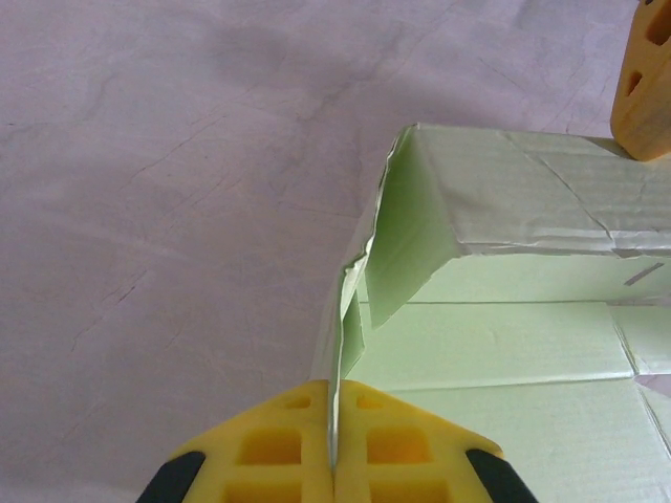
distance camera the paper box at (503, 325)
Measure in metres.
0.182 m.
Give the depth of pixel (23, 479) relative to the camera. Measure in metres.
0.126 m.
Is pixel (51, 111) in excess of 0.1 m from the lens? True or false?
True.
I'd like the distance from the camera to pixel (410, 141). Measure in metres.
0.100 m.
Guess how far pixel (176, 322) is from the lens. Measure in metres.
0.162 m.
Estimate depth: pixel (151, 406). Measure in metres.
0.144 m.
